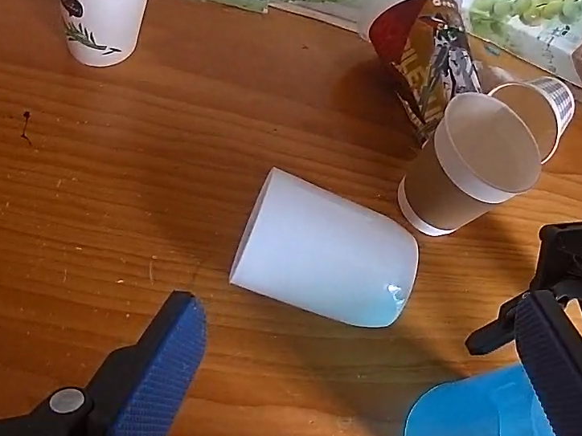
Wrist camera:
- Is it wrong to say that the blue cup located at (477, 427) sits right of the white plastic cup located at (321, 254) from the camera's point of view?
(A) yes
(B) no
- B
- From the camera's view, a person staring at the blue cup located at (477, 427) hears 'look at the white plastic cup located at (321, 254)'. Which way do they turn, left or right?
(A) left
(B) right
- A
